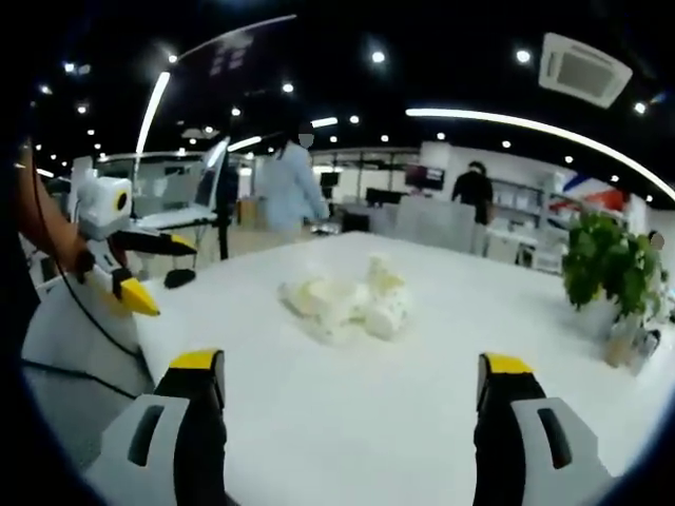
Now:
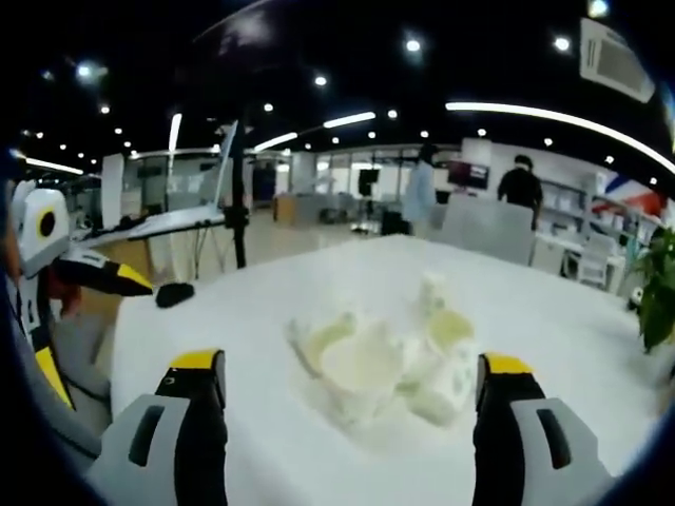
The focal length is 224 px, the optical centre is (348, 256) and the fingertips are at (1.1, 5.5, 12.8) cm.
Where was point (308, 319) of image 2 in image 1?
[294, 284]
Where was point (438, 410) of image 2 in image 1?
[382, 330]
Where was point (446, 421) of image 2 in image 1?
[389, 338]
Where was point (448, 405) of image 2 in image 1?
[388, 326]
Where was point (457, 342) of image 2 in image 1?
[391, 288]
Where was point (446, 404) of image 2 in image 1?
[386, 325]
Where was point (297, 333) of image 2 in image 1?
[287, 292]
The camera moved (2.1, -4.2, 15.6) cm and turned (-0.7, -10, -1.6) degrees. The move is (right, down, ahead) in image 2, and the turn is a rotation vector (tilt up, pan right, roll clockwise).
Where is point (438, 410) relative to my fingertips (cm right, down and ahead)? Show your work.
Same point in image 1: (382, 330)
Lens distortion: too large to triangulate
Depth: about 17.0 cm
Right of the camera: about 8.9 cm
Down from the camera: about 15.3 cm
From the fingertips = (right, down, depth) - fingertips = (8.9, 15.3, 17.0) - (1.1, 5.5, 12.8) = (7.8, 9.8, 4.2) cm
Between the fingers? no
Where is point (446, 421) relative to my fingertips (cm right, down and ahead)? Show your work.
Same point in image 1: (389, 338)
Lens distortion: too large to triangulate
Depth: about 16.9 cm
Right of the camera: about 10.2 cm
Down from the camera: about 17.1 cm
From the fingertips = (right, down, depth) - fingertips = (10.2, 17.1, 16.9) - (1.1, 5.5, 12.8) = (9.1, 11.6, 4.1) cm
Between the fingers? no
